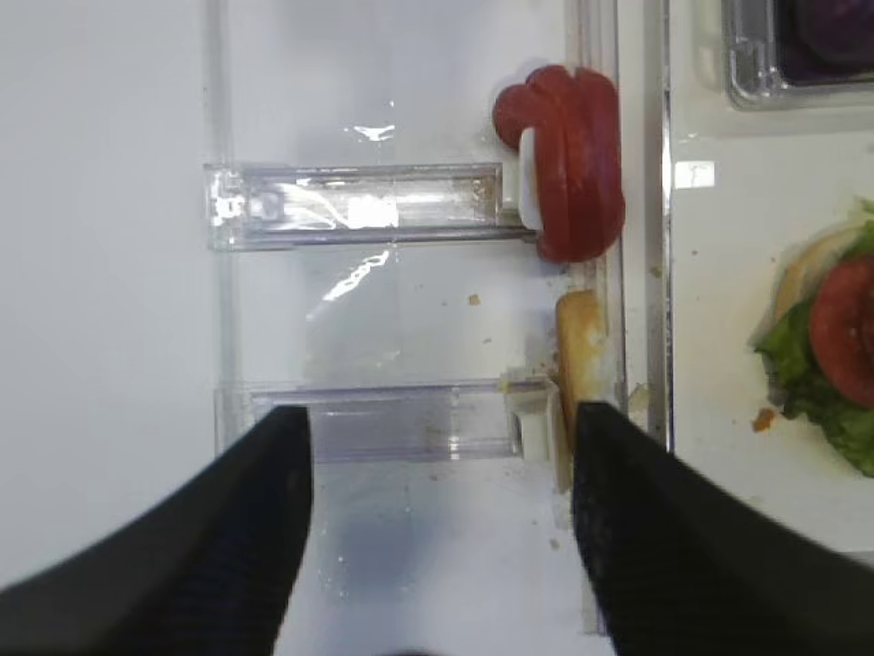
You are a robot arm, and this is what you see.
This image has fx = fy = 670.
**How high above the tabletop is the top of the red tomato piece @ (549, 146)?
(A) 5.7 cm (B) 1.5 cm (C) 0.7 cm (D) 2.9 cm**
A

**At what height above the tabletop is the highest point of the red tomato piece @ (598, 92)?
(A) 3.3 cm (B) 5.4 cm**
B

